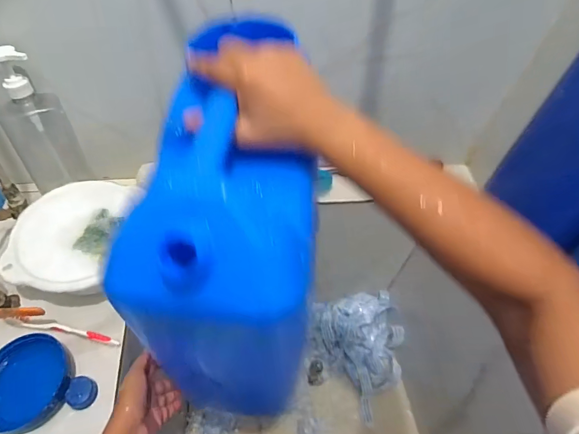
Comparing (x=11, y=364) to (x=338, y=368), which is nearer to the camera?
(x=11, y=364)

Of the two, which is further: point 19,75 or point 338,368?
point 338,368

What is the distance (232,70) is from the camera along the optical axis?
30.5cm

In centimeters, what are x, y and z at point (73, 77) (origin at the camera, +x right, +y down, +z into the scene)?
(-33.7, -21.7, 55.7)

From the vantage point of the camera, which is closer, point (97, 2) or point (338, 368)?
point (97, 2)

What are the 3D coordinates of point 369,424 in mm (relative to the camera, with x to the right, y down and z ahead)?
(183, 484, 912)

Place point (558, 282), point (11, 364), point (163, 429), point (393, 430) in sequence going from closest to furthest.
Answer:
point (558, 282)
point (11, 364)
point (163, 429)
point (393, 430)

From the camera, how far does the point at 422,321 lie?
0.975 meters

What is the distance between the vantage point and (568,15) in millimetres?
575

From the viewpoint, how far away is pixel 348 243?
106.6cm

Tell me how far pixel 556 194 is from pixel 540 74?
0.203 meters

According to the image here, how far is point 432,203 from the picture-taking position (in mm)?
311

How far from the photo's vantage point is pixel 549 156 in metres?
0.569

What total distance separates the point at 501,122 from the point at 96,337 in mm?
773

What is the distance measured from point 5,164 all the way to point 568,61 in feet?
3.036

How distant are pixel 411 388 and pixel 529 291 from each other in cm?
77.6

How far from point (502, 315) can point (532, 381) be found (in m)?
0.046

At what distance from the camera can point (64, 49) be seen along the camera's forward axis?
529 mm

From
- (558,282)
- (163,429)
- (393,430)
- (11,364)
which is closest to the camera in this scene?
(558,282)

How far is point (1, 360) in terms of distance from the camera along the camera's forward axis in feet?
1.577

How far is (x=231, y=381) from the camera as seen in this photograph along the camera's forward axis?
36.7cm

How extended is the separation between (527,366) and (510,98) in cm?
55.7

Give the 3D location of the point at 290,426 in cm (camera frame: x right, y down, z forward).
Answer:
(-0.1, 47.5, 86.5)
